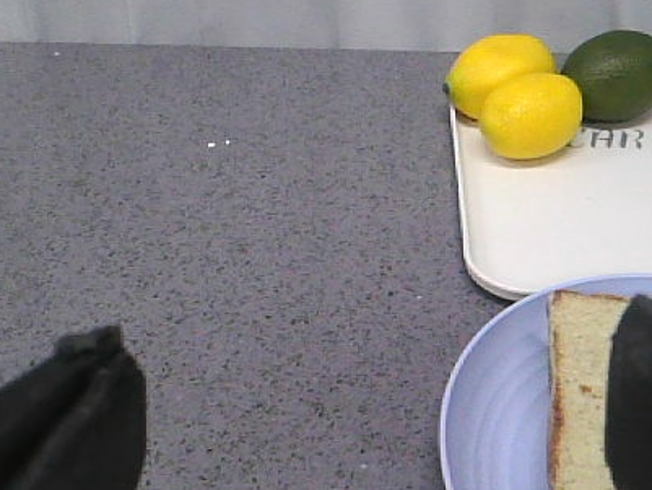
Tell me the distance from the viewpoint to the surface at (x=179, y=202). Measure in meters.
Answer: I'd say 0.525 m.
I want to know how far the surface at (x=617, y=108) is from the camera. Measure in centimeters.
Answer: Around 57.1 cm.
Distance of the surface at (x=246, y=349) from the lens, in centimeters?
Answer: It's roughly 41.2 cm from the lens.
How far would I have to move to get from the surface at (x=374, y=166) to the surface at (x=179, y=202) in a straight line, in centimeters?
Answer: About 13.5 cm, straight-line.
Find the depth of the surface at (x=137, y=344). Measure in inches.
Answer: Estimated at 16.5 in.
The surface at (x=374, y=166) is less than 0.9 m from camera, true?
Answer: yes
